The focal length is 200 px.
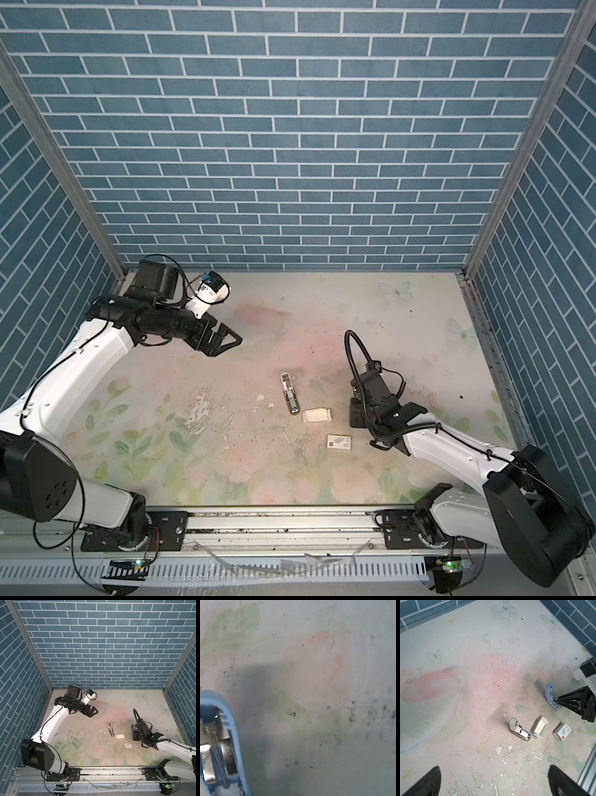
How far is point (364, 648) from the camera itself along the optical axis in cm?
14.9

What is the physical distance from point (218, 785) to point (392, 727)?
0.104 meters

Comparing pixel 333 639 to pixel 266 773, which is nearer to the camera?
pixel 266 773

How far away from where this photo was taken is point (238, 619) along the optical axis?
5.60 inches

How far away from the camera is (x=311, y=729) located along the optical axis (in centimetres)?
13.0

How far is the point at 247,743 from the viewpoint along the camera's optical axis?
120mm

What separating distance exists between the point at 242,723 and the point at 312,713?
1.71 inches

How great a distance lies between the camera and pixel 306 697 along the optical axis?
134 mm

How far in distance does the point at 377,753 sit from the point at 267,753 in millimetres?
62

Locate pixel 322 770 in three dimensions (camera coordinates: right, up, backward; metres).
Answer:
(0.014, -0.040, -0.124)

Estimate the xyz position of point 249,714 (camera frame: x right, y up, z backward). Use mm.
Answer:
(-30, -10, -126)

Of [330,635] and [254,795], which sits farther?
[330,635]

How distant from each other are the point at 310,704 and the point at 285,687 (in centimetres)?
1.8

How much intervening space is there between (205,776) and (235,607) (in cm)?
11.2

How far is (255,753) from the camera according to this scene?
12.0 cm

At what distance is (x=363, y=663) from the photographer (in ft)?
0.478

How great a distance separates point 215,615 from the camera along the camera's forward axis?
141 mm

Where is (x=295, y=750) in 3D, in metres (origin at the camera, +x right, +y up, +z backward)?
(-0.001, -0.030, -0.124)

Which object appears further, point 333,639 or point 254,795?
point 333,639

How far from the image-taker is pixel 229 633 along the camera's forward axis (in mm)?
138

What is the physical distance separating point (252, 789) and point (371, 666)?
0.100m
